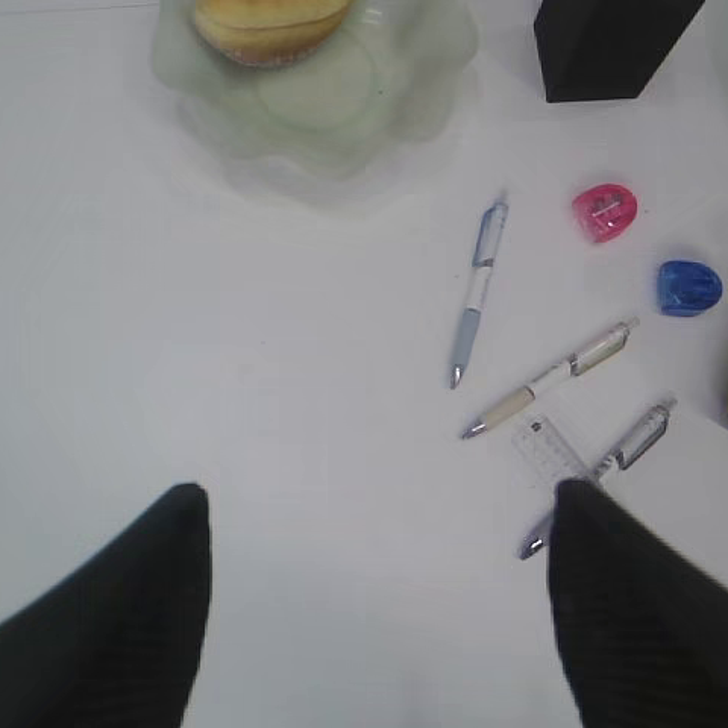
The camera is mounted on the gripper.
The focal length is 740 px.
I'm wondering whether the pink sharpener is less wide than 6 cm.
Yep.
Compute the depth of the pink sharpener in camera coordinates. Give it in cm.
52.2
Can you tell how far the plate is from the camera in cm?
54.9
